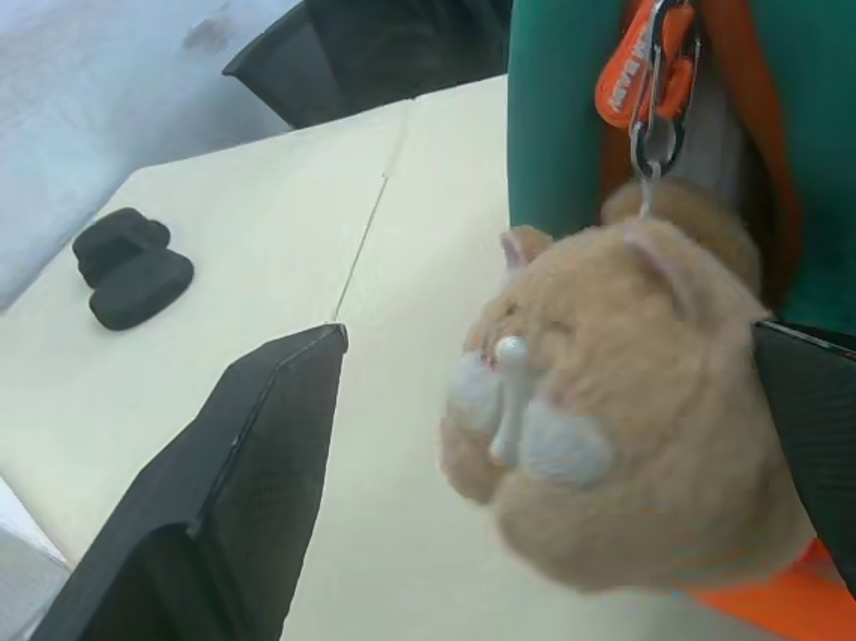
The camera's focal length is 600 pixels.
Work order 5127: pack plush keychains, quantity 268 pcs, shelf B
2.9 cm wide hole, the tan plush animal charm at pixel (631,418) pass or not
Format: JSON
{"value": false}
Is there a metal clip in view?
Yes, a metal clip is visible near the top right.
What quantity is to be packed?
268 pcs
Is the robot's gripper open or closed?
Open
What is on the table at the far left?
It is a dark, rounded object that looks like two joined lumps.
